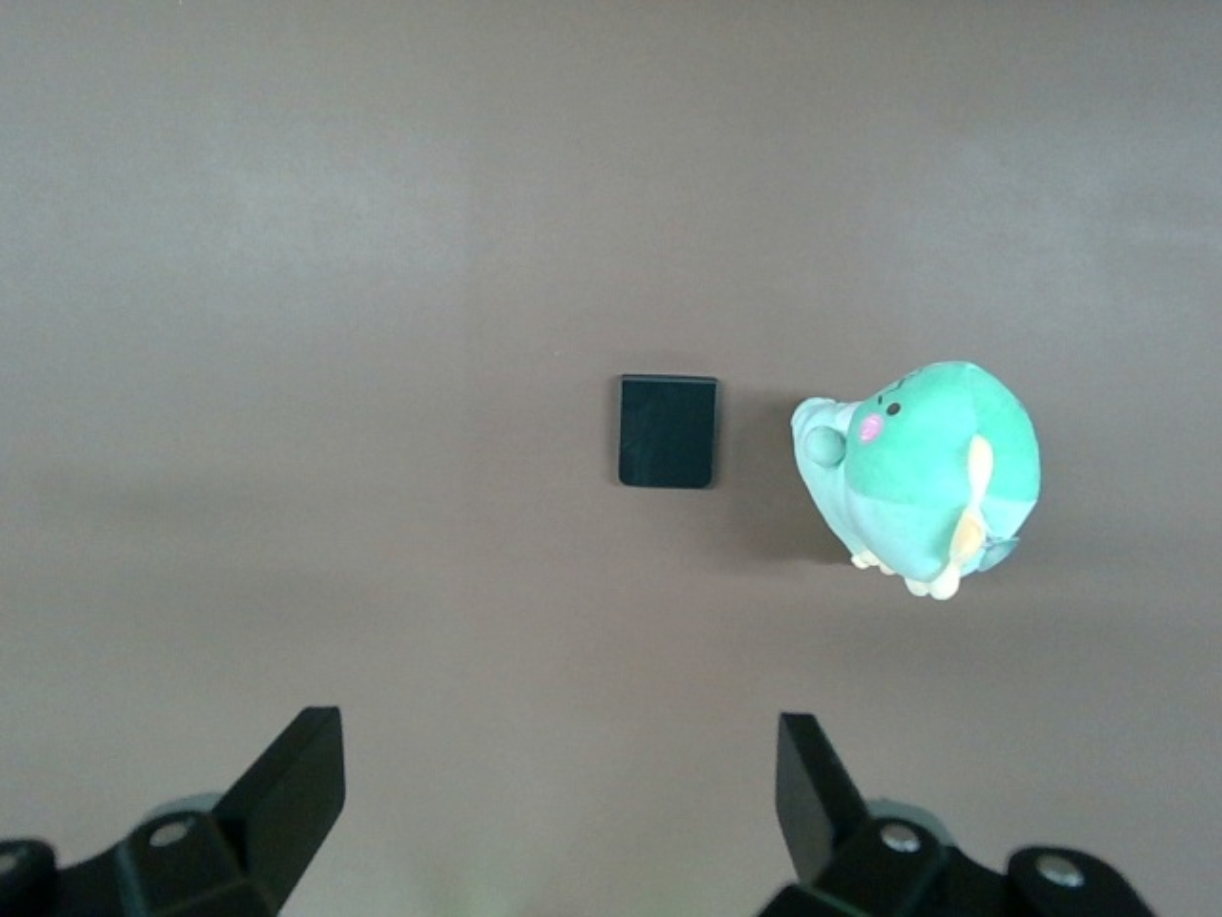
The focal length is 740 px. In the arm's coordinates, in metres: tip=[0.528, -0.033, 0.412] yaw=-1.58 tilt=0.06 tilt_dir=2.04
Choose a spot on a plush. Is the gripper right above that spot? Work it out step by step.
Plush: pixel (927, 474)
Going straight down, the gripper lands at: (625, 462)
Error right in the image: about 0.166 m
Error up in the image: about 0.019 m
Image right, in the arm's axes = (cos(yaw), sin(yaw)) = (cos(-1.58), sin(-1.58)) = (-0.009, -1.000)
Image up, in the arm's axes = (-sin(yaw), cos(yaw)) = (1.000, -0.009)
Move = error right * image right + error up * image up = 0.166 * (-0.009, -1.000) + 0.019 * (1.000, -0.009) = (0.018, -0.166) m
New position = tip + move = (0.528, -0.033) + (0.018, -0.166) = (0.546, -0.199) m
Length of the move = sqrt(0.018^2 + (-0.166)^2) = 0.167 m
Lined up (within 0.02 m)? 0.167 >= 0.02, so no
